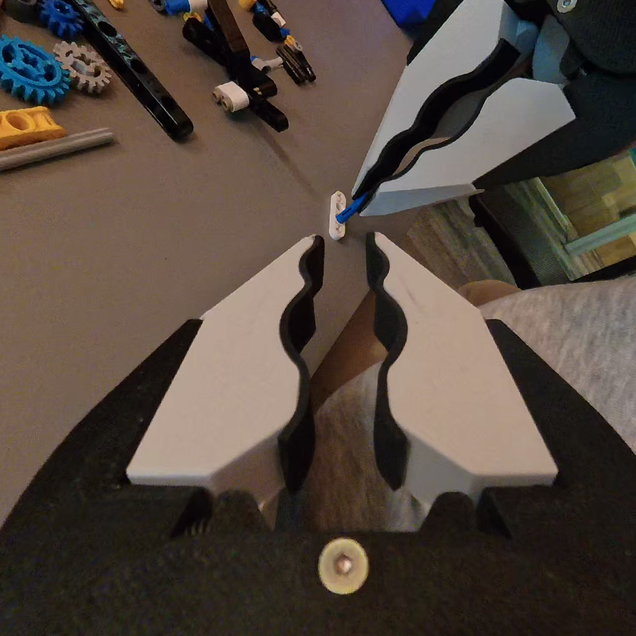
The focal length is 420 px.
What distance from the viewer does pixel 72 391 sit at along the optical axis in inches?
4.62

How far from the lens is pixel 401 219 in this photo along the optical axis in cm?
26.6

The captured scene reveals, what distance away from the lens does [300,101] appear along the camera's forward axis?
0.779 feet

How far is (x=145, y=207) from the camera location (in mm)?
148

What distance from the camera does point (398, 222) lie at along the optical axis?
261 mm

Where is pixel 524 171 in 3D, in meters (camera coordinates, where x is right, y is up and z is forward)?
(0.075, 0.053, 0.140)

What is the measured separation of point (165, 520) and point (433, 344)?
56mm

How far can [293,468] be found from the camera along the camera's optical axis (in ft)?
0.252

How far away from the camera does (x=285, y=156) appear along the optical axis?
209 mm

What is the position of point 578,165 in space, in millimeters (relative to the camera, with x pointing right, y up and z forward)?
(88, 52, 130)

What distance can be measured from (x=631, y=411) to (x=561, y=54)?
0.448 ft

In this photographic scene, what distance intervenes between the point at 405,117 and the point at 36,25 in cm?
13.6

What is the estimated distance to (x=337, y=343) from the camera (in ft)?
0.647

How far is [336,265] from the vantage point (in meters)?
0.207

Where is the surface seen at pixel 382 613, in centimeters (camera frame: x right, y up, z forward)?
(0.8, -3.2, 4.9)
